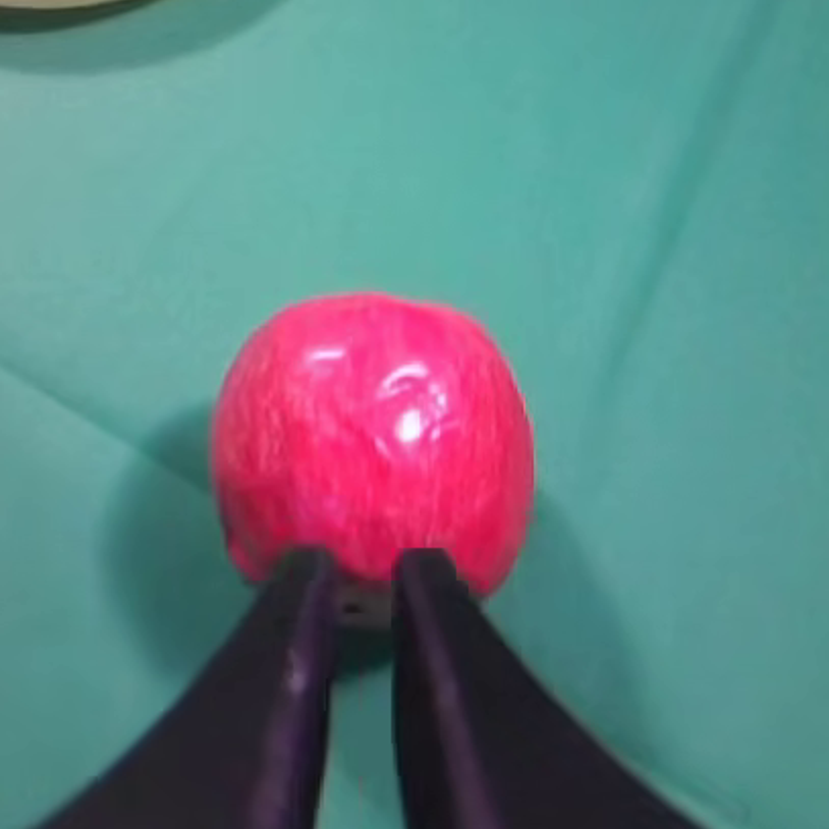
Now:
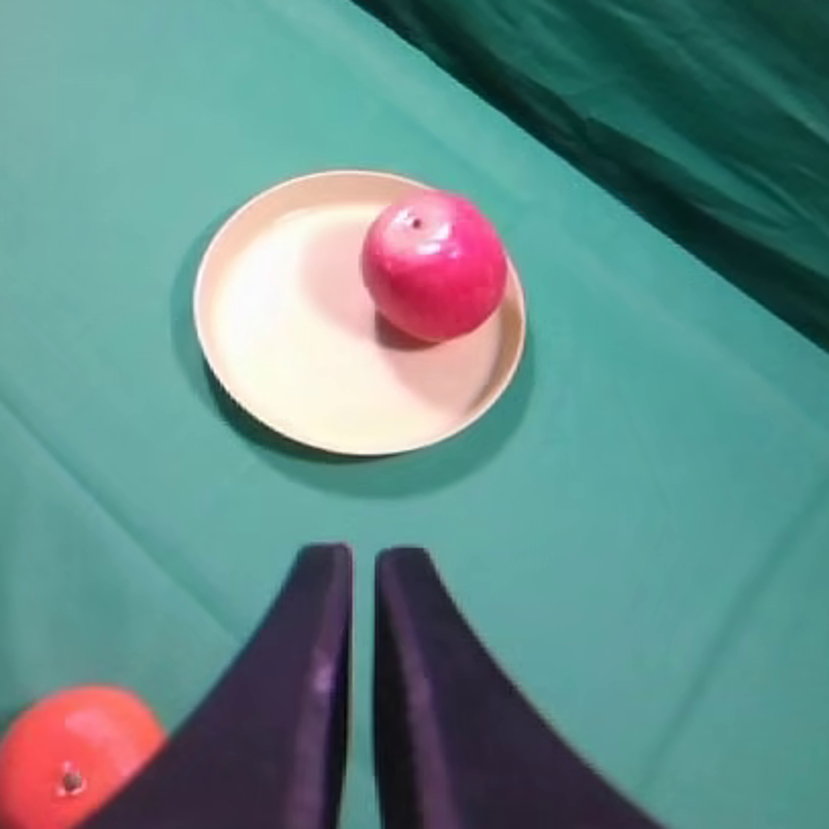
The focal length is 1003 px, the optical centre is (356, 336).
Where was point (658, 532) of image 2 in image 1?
[565, 40]
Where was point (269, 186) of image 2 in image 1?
out of view
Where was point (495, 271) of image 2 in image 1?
out of view
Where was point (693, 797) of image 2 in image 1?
[679, 397]
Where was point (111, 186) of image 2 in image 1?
out of view
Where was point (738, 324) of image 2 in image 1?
out of view
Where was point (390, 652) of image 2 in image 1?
on the gripper
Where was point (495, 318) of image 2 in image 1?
out of view
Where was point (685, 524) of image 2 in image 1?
[604, 21]
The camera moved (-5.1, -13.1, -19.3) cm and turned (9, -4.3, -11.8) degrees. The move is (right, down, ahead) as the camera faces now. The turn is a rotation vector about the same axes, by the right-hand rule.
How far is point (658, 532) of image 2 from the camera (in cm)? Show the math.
In image 1: (565, 40)
Lens distortion: small
Corrected for the turn = (565, 40) rotated by (-9, 4.3, 11.8) degrees = (677, 255)
Disparity in y = 255 - 532 = -277 px
Pixels from centre = 255 - 336 = -81 px
Depth = (focal length * move down - pixels from centre * move ahead) / disparity = (1003 * (-13.1) - (-81) * (-19.3)) / (-277) = (-13139.3 - 1563.3) / (-277) = -14702.6 / (-277) = 53.1 cm
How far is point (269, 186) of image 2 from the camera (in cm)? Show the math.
In image 1: out of view, so can't triangulate
Depth ~ 62.7 cm
